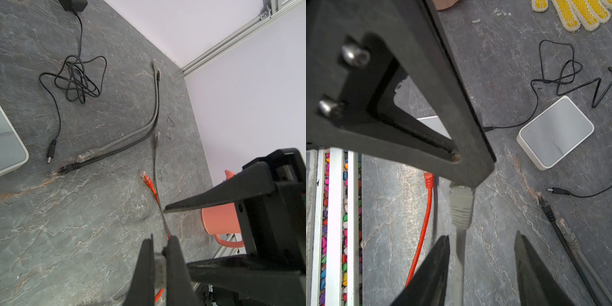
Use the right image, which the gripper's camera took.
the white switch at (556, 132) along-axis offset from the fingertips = 18 cm.
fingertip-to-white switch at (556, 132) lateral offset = Right 12 cm.
